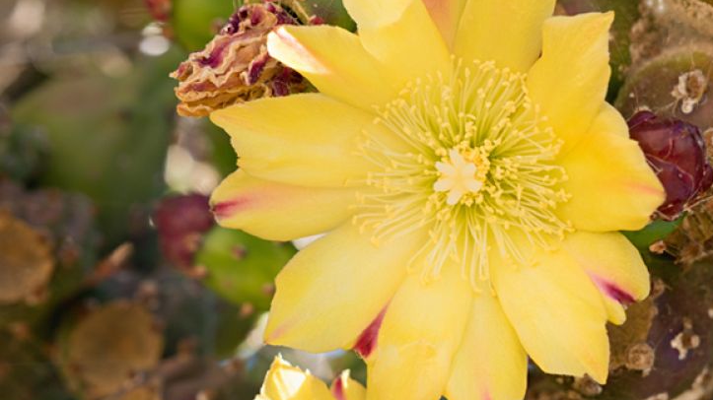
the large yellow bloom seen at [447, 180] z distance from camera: 29 cm
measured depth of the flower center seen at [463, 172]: 29 cm
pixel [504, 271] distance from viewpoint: 28 cm
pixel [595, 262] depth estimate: 27 cm
